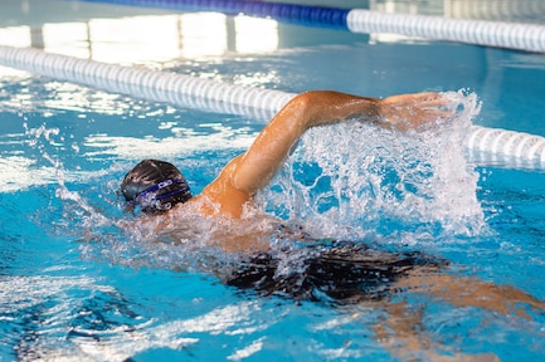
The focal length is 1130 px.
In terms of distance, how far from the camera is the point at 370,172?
436cm

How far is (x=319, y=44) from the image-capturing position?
7.77m

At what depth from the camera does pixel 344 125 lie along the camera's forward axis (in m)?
3.50

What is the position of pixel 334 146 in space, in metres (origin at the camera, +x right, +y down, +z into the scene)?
(0.23, -0.13, 4.18)

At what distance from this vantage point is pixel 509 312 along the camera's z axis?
2785 mm

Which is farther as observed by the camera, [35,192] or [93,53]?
[93,53]

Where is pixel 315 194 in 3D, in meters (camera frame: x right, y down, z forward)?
(0.17, 0.05, 4.40)

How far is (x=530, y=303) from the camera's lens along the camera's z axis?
2.79 metres

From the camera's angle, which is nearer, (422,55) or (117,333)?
(117,333)

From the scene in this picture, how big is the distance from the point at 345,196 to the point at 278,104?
1813mm

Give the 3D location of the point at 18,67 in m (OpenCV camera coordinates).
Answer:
(-1.65, -0.74, 7.44)

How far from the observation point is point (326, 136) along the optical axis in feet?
13.4

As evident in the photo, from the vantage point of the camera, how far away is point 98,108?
6146mm

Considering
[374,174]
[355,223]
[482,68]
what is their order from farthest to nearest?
[482,68] → [374,174] → [355,223]

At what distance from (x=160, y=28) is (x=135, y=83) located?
2.20 metres

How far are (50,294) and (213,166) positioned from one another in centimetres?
155

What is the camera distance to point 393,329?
108 inches

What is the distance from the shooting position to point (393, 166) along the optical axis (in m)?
4.57

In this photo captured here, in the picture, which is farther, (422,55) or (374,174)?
(422,55)

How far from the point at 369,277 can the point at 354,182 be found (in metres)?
1.18

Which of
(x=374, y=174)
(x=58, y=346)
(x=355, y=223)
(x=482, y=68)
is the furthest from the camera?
(x=482, y=68)

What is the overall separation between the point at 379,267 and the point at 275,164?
0.41 m

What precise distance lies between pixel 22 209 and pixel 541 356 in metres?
2.31
